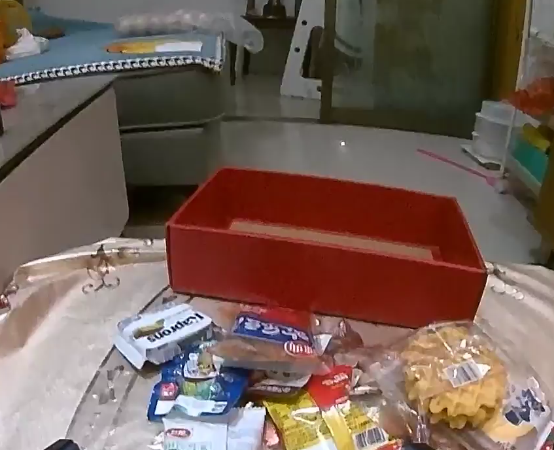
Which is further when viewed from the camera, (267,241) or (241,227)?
(241,227)

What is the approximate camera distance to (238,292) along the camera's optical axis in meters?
0.436

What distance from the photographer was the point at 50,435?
292 mm

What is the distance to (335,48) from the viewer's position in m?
1.951

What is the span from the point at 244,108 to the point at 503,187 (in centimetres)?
117.8

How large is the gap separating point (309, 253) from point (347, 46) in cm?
175.5

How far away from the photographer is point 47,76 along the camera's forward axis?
89.0 cm

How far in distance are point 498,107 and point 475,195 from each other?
1.518 ft

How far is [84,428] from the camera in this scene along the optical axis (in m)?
0.303

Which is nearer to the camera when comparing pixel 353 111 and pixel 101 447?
pixel 101 447

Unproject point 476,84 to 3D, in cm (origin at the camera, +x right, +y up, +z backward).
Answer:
(85.1, 63.8, -192.6)

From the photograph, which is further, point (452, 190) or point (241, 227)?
point (452, 190)

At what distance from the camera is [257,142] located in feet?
5.716

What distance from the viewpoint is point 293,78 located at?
2.393 metres

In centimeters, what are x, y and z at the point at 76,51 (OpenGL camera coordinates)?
(-46.2, 43.7, -105.1)

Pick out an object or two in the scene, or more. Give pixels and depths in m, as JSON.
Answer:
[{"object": "red box", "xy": [326, 265], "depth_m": 0.412}, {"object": "shiny floral cloth", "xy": [29, 363], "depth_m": 0.353}]

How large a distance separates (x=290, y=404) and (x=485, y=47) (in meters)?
1.989

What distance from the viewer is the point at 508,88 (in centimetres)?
173.3
